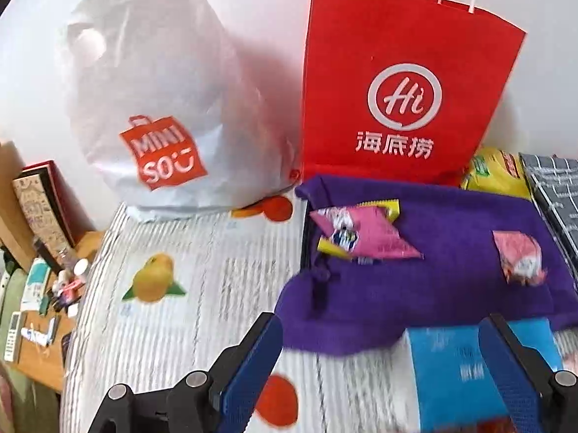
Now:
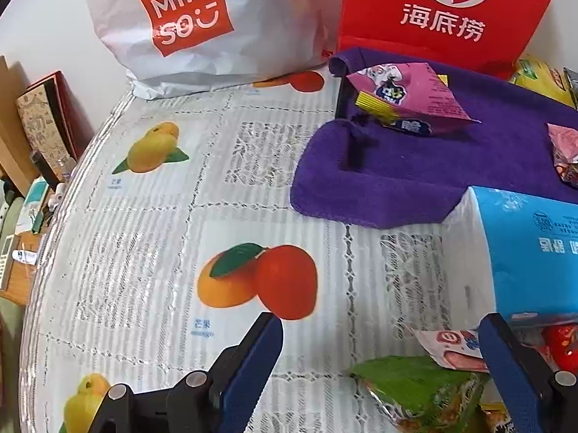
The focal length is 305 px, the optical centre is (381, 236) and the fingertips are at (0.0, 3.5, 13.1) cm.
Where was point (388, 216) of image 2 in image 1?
[347, 350]
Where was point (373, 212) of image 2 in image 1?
[335, 348]
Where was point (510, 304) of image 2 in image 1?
[432, 423]
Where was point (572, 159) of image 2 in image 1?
[515, 265]
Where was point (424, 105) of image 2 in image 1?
[374, 248]
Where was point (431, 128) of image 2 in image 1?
[383, 261]
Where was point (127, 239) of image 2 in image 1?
[147, 363]
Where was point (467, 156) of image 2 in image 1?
[416, 278]
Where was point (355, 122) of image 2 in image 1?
[318, 264]
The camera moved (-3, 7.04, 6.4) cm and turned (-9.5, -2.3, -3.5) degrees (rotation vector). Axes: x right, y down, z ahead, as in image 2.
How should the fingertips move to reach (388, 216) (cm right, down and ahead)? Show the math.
Match in image 1: (347, 350)
Lens distortion: too large to triangulate
Depth ≈ 21.2 cm
Right of the camera = (x − centre x) × depth / focal length = (388 − 381) × 21.2 / 305 = 0.5 cm
Down from the camera = (y − centre y) × depth / focal length = (216 − 236) × 21.2 / 305 = -1.4 cm
Offset = (right, down, depth) − fingertips = (0.5, -1.4, 21.2) − (0.0, 3.5, 13.1) = (0.5, -4.9, 8.1) cm
Between the fingers? no
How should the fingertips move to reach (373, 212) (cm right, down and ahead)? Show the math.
Match in image 1: (335, 348)
Lens distortion: too large to triangulate
Depth ≈ 20.9 cm
Right of the camera = (x − centre x) × depth / focal length = (373 − 381) × 20.9 / 305 = -0.5 cm
Down from the camera = (y − centre y) × depth / focal length = (212 − 236) × 20.9 / 305 = -1.6 cm
Offset = (right, down, depth) − fingertips = (-0.5, -1.6, 20.9) − (0.0, 3.5, 13.1) = (-0.5, -5.1, 7.8) cm
Between the fingers? no
